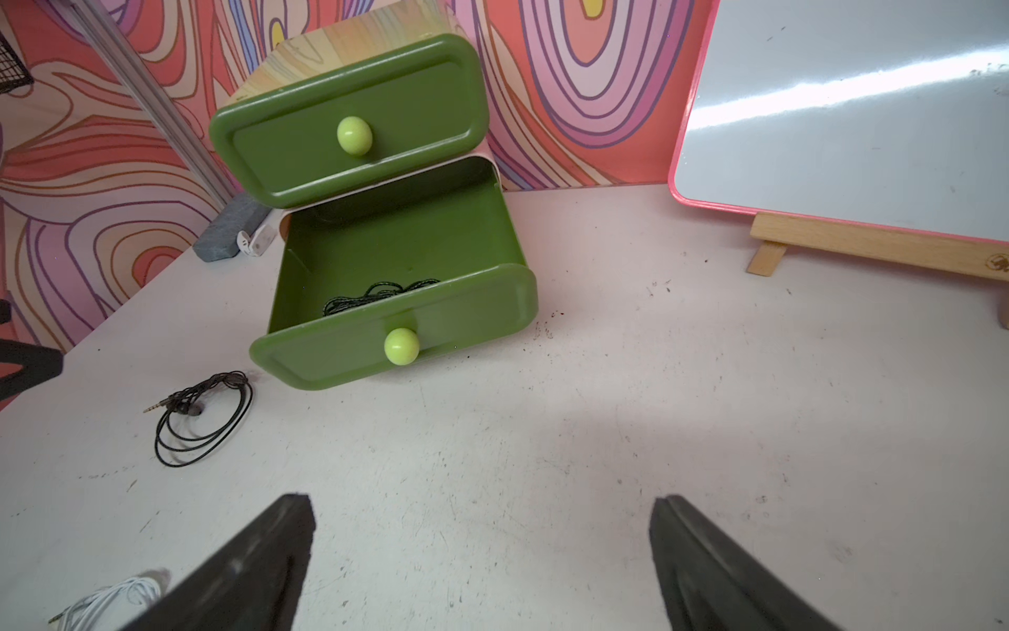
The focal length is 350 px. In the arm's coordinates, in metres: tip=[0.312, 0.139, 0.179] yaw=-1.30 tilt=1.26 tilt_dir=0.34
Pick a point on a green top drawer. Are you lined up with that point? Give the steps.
Green top drawer: pixel (415, 90)
Where the gripper would land if lowered straight down: (543, 616)
Error right in the picture ≈ -0.050 m
Error up in the picture ≈ 0.261 m
Picture right, in the arm's axes = (cos(yaw), sin(yaw)) = (cos(-1.30), sin(-1.30)) = (0.267, -0.964)
Picture up, in the arm's axes = (-sin(yaw), cos(yaw)) = (0.964, 0.267)
Move = error right · picture right + error up · picture up = -0.050 · (0.267, -0.964) + 0.261 · (0.964, 0.267) = (0.238, 0.118) m
New position = tip + move = (0.312, 0.139) + (0.238, 0.118) = (0.550, 0.257) m
Distance to move = √(0.238² + 0.118²) = 0.266 m
Lined up (within 0.02 m)? 0.266 ≥ 0.02, so no
